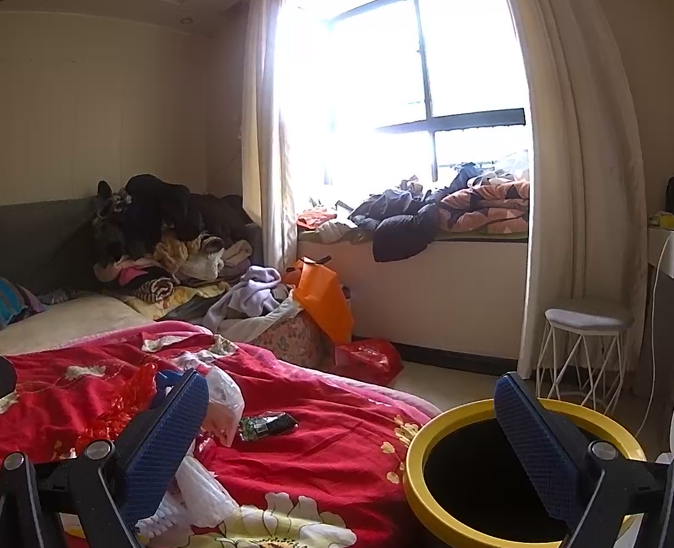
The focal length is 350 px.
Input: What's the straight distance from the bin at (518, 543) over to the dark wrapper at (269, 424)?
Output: About 1.0 feet
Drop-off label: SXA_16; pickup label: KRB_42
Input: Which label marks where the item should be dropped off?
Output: The item should be dropped off at SXA_16.
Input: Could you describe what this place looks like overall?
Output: It is a cluttered bedroom lit by a bright window with pale curtains on either side. Clothes are heaped on the bed and the window ledge, and plastic bags and wrappers lie on a red floral cover in front. Two dark gripper arms with blue pads reach in from the bottom of the view.
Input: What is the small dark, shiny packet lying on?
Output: The red floral cover
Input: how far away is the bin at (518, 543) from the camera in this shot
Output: About 0.6 feet
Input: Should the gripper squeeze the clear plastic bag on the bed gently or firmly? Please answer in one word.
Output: Gently
